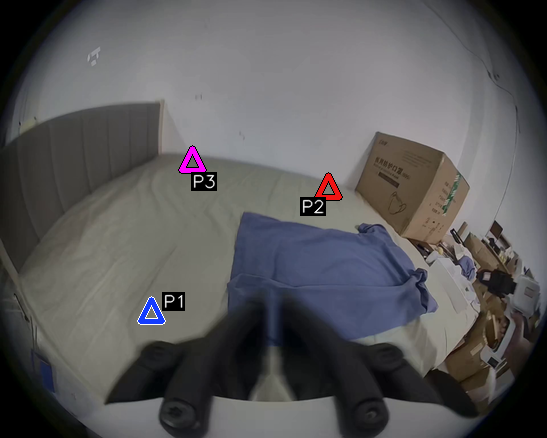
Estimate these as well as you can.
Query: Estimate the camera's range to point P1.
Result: Depth: 19.3 centimetres.
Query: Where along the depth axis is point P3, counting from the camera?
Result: Estimated at 86.8 centimetres.
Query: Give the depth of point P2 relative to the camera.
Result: It's 99.9 centimetres away.
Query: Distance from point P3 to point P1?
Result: It's about 90.0 centimetres.
